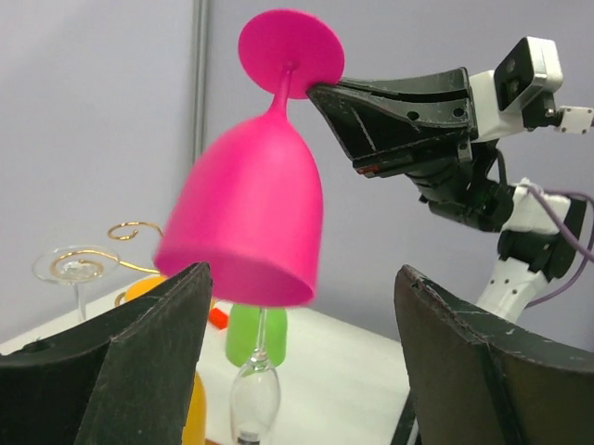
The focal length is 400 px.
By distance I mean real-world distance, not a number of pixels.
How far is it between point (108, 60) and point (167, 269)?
2.561 feet

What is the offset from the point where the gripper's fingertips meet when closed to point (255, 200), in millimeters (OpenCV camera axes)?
(-19, -29, 33)

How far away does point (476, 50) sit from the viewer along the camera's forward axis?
2.484 ft

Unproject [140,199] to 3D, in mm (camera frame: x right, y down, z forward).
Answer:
(-386, -56, 991)

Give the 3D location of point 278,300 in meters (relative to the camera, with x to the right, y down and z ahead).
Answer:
(-0.009, 0.039, 0.202)

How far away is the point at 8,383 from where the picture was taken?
48mm

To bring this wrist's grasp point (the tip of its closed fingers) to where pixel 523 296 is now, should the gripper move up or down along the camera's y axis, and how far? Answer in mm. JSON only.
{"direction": "down", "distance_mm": 87}

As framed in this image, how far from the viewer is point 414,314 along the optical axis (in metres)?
0.120

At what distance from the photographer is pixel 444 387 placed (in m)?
0.096

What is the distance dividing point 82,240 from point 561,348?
946 mm

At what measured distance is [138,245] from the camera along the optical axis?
3.330 feet

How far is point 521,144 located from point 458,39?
0.236m

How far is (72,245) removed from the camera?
0.851 meters

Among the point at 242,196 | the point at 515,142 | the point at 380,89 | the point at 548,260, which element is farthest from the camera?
the point at 515,142

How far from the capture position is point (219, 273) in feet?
0.613

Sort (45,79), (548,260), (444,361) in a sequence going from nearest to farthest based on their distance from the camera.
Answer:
(444,361) < (548,260) < (45,79)

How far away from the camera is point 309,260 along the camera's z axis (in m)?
0.188

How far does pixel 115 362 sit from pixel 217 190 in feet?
0.391

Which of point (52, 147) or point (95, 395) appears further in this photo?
point (52, 147)

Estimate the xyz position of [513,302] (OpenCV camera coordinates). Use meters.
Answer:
(0.312, 0.116, 0.572)

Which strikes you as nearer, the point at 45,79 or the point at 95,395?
the point at 95,395

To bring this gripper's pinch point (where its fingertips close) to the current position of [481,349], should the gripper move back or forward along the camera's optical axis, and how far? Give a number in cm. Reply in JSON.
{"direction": "back", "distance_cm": 7.3}

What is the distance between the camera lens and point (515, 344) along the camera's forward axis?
0.076 metres

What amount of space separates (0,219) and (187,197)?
2.279 feet

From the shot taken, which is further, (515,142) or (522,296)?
(515,142)

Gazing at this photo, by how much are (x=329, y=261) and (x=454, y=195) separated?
646 mm

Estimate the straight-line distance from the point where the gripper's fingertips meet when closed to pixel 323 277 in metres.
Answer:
0.902
